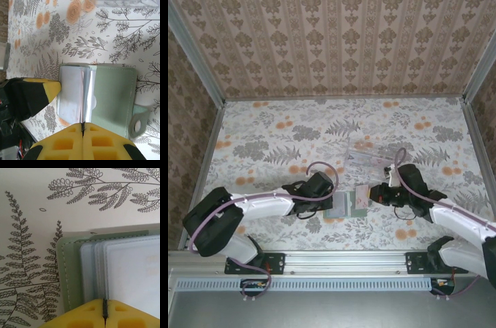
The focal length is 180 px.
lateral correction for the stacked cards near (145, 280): right
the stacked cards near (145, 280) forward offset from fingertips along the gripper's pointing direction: 0.015 m
